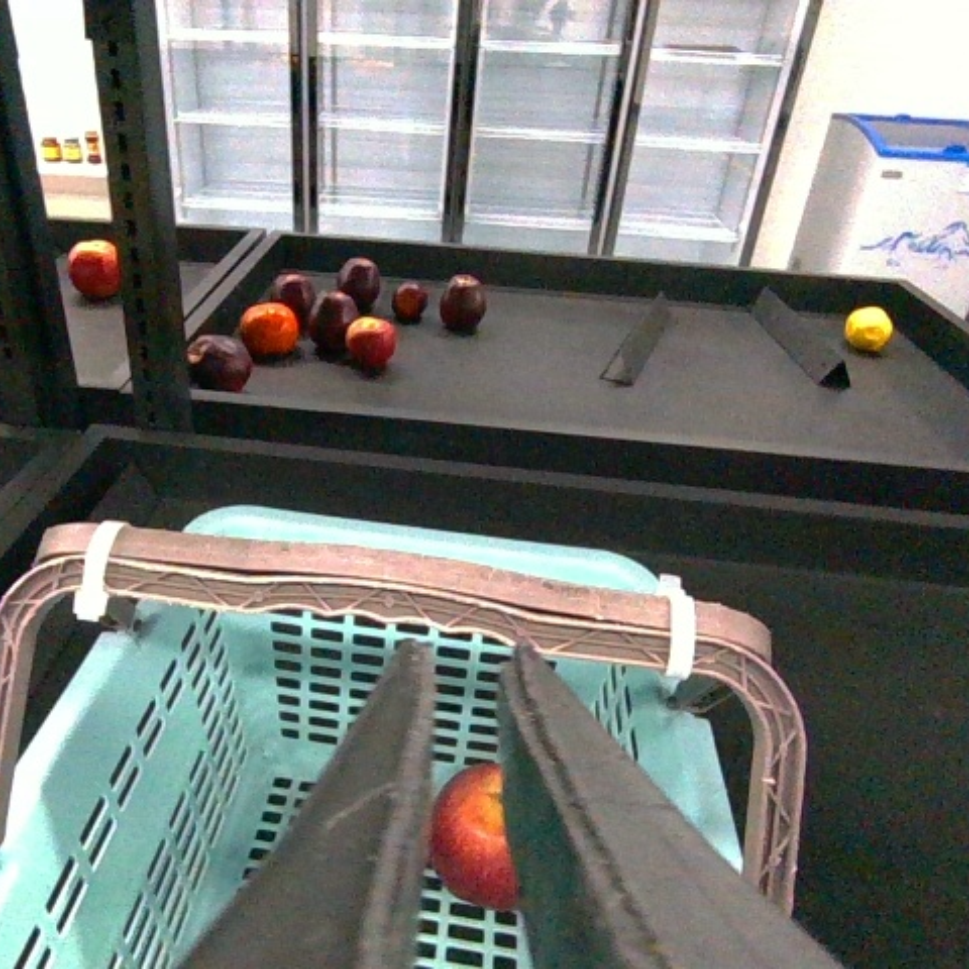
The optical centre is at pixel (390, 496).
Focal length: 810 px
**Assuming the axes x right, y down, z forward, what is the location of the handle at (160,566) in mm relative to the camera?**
(-83, 26, 289)

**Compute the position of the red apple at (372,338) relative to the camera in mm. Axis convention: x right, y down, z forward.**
(-27, -227, 1183)

